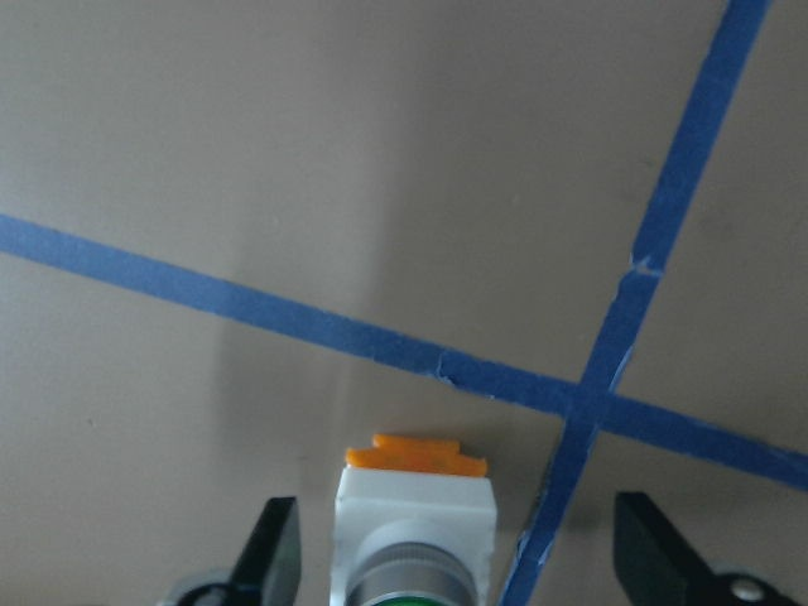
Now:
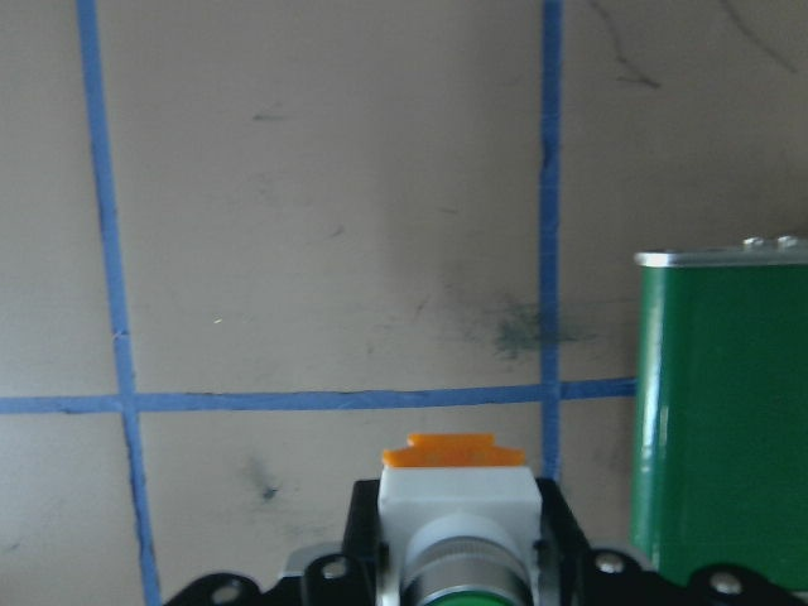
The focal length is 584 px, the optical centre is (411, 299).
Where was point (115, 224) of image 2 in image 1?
[760, 27]
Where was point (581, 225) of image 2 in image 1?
out of view
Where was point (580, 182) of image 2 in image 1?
out of view
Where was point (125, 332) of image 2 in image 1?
[657, 268]
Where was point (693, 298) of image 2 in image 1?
out of view
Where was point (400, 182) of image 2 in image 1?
out of view
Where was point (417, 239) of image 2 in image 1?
out of view
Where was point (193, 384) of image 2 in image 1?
[737, 415]
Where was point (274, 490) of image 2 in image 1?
out of view
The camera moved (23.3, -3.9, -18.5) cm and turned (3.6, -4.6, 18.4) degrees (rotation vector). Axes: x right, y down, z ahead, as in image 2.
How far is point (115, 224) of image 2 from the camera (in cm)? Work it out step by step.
Match in image 1: (760, 27)
Lens distortion: small
Corrected for the turn = (760, 27) rotated by (-3.6, 4.6, -18.4) degrees = (711, -45)
Parallax in x = 711 - 115 = 596 px
Pixels from centre = 711 - 411 = 300 px
Depth = (focal length * move right - pixels from centre * move ahead) / parallax = (584 * 23.3 - 300 * (-18.5)) / 596 = (13607.2 - (-5550)) / 596 = 19157.2 / 596 = 32.1 cm
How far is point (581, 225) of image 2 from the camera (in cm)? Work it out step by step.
Match in image 1: out of view, so can't triangulate
Estimated depth ~ 31.0 cm
